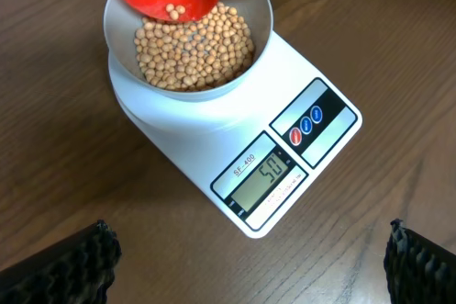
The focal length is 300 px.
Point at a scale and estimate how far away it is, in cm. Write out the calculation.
Location: (250, 141)
Edge pixels: (171, 160), (287, 43)
Apparent span = √((287 − 171)² + (160 − 43)²) = 165 px
Real span ≈ 15.2 cm
Depth = focal length × real span ÷ apparent span = 300 × 15.2 ÷ 165 = 27.6 cm
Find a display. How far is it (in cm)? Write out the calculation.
Location: (265, 176)
Edge pixels: (238, 203), (281, 160)
Apparent span = √((281 − 238)² + (203 − 160)²) = 61 px
Real span ≈ 5.1 cm
Depth = focal length × real span ÷ apparent span = 300 × 5.1 ÷ 61 = 25.1 cm
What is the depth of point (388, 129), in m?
0.294
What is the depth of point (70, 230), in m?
0.246
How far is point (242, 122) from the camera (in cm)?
25.9
